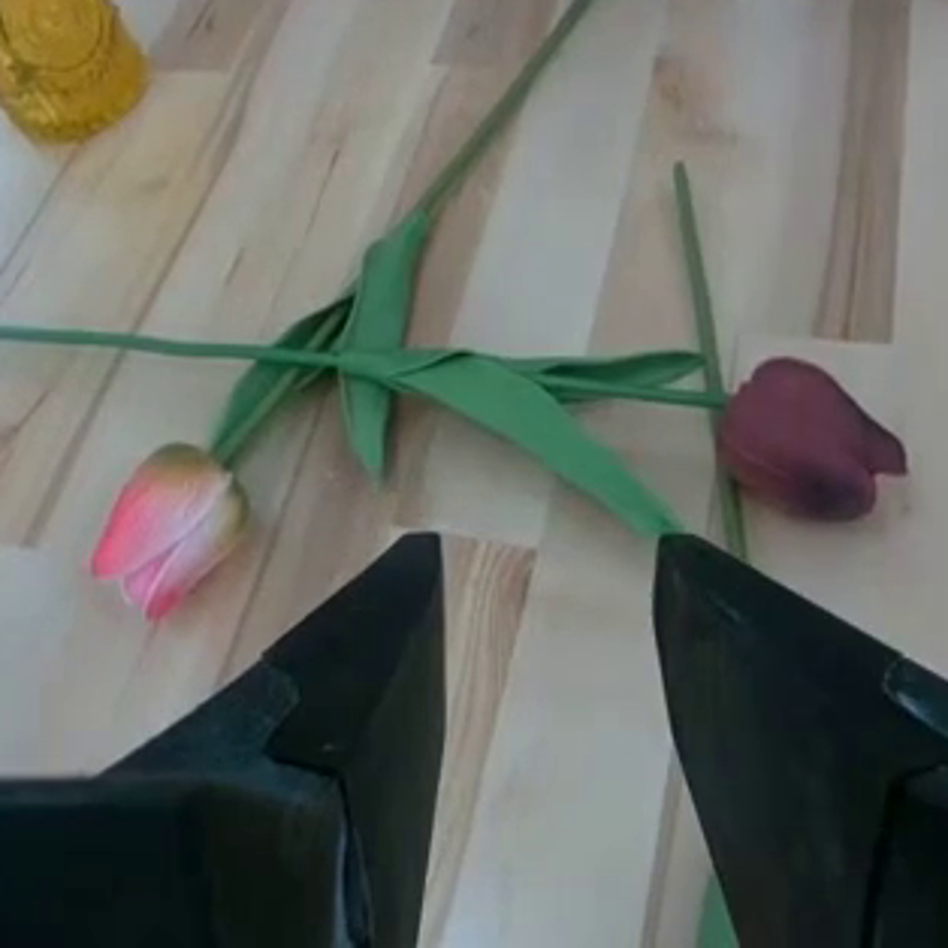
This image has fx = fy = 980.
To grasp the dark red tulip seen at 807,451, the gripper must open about 4 centimetres.
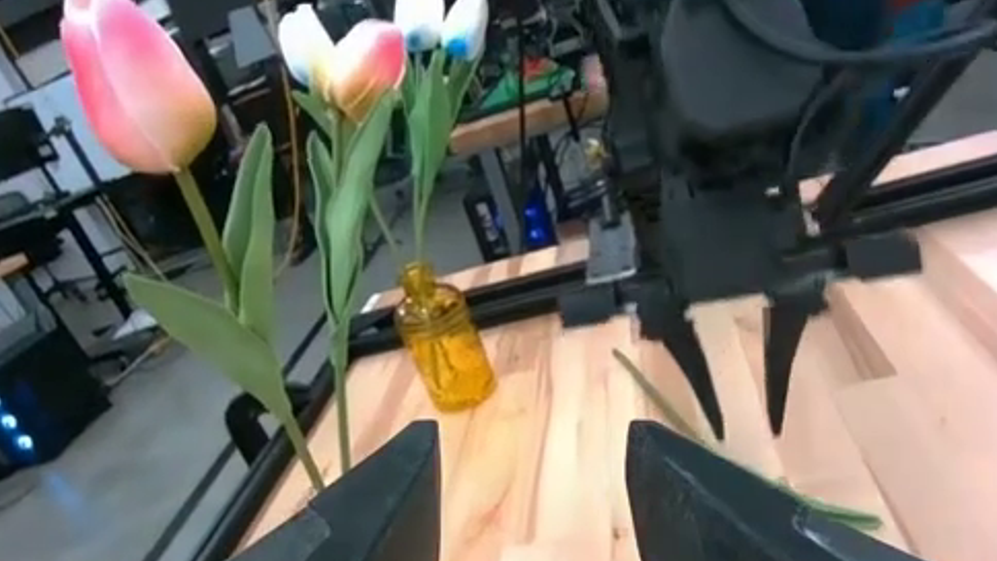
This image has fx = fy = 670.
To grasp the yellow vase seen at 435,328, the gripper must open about 6 centimetres.
